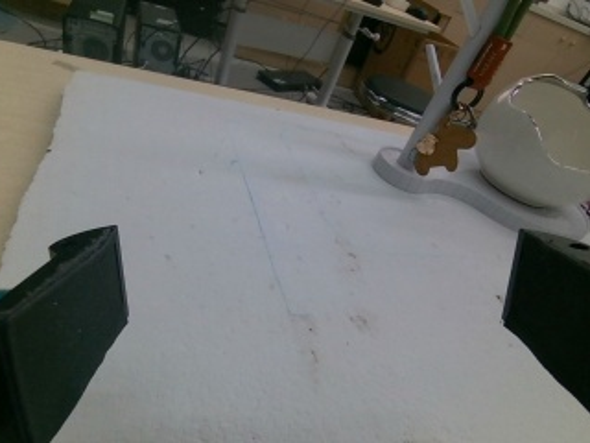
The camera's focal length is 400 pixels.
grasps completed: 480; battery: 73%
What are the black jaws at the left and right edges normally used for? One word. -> Gripping
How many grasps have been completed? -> 480 grasps have been completed.
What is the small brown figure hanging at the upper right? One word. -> Keychain
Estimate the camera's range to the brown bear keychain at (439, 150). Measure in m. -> I'd say 0.355 m.
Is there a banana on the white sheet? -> No, there is no banana on the white sheet.
